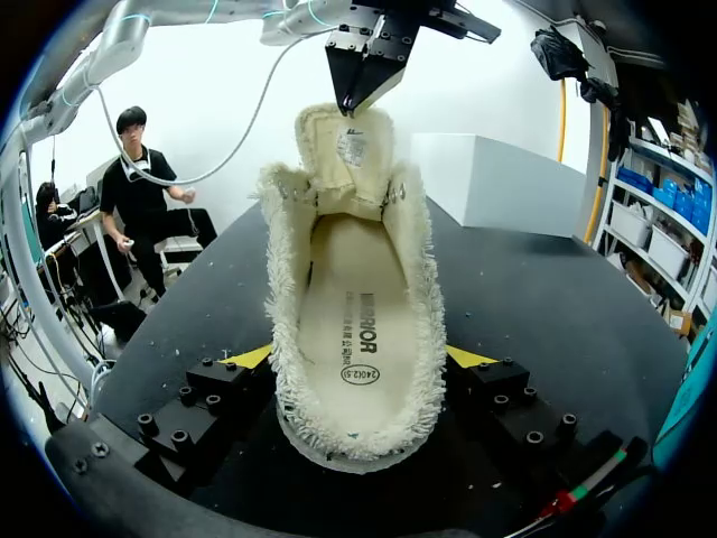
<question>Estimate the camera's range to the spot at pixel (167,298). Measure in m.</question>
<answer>0.167 m.</answer>
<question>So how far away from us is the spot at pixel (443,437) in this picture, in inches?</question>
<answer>3.4 in.</answer>
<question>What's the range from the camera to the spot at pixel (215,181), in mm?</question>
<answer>1420 mm.</answer>
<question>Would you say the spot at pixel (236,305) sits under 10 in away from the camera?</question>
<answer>Yes.</answer>
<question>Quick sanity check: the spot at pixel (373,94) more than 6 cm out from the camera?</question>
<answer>Yes.</answer>
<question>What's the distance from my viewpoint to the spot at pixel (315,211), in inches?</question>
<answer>6.8 in.</answer>
